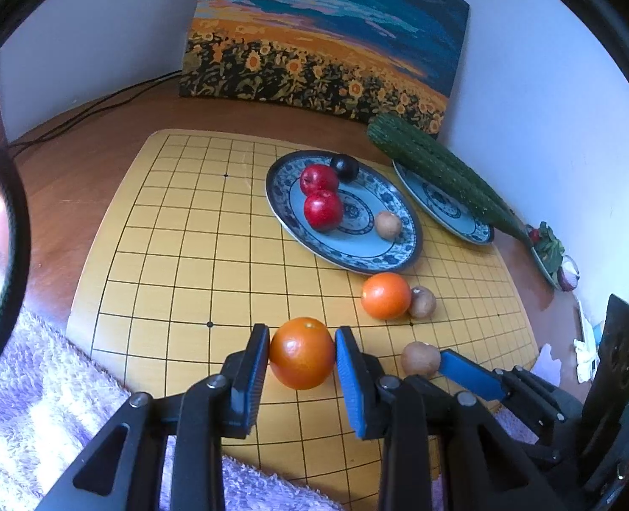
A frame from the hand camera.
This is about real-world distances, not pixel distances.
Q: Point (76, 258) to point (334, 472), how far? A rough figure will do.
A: 8 inches.
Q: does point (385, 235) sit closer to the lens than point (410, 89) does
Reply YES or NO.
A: YES.
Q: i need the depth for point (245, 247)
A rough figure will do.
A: 7 inches.
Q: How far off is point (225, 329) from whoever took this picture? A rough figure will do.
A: 5 inches.
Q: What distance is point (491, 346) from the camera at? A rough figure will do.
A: 8 inches.
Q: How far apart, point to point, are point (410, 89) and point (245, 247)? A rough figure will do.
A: 17 inches.
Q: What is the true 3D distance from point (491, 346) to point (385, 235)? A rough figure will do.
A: 6 inches.
